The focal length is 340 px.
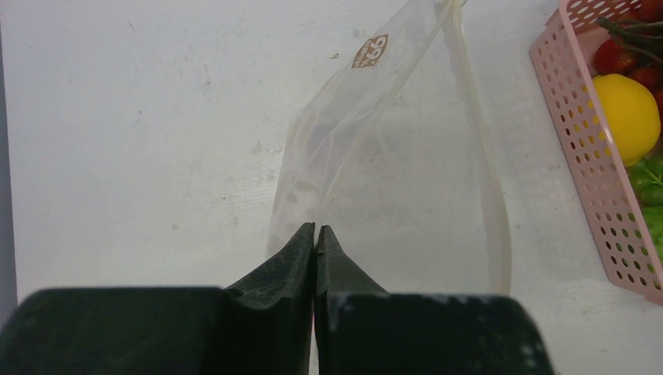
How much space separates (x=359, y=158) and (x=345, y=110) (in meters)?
0.058

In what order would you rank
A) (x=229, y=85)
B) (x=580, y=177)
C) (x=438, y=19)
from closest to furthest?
(x=580, y=177) → (x=438, y=19) → (x=229, y=85)

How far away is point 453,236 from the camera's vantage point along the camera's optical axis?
14.63 inches

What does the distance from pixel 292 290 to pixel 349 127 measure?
0.328 metres

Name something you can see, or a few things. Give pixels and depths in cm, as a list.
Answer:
- zip-top bag [406,180]: 38.2 cm
- zipper [489,180]: 37.0 cm

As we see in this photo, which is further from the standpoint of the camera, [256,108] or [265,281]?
[256,108]

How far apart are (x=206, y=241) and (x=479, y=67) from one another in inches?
14.88

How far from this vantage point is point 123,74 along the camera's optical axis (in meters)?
0.436

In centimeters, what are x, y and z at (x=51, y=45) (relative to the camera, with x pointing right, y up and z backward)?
(-37.6, 19.7, -45.2)

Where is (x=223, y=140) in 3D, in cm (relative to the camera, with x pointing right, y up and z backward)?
(-12.9, 6.3, -41.3)

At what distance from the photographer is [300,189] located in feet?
1.291

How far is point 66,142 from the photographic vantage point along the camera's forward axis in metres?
0.440

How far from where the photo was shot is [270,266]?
0.306ft

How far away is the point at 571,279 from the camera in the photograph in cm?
35.4

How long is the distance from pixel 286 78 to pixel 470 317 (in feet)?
1.345

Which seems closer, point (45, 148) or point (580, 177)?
point (580, 177)

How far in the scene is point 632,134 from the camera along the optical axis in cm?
29.9

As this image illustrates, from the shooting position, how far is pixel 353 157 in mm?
389
